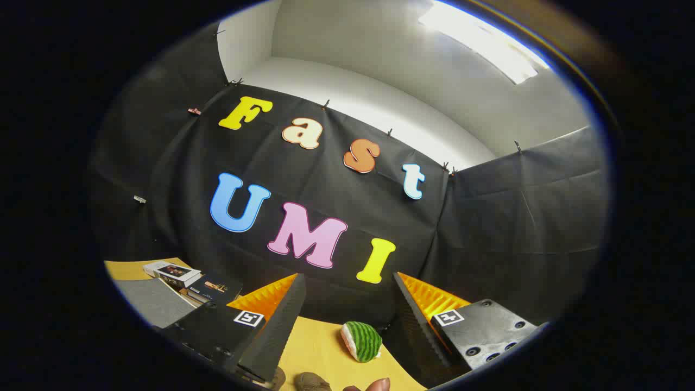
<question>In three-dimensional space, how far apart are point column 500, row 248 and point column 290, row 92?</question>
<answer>194.2 cm</answer>
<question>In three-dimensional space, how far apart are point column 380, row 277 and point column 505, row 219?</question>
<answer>83.1 cm</answer>
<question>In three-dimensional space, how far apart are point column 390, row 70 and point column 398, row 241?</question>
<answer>208.2 cm</answer>
